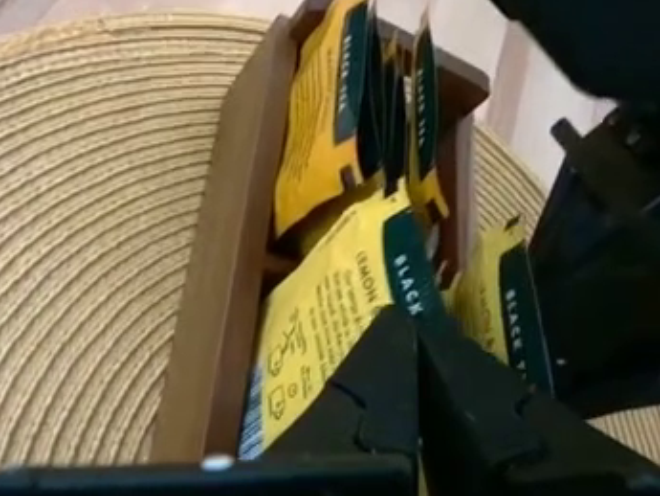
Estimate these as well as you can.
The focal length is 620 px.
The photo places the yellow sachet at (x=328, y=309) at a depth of 5.1 in.
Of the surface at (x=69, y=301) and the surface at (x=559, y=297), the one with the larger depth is the surface at (x=69, y=301).
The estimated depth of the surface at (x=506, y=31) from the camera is 13.5 in.
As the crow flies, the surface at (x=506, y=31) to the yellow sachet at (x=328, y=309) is 10.7 in.
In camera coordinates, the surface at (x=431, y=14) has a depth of 12.3 in.
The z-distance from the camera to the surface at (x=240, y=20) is 9.7 in.
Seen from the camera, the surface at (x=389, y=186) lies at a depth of 5.7 in.
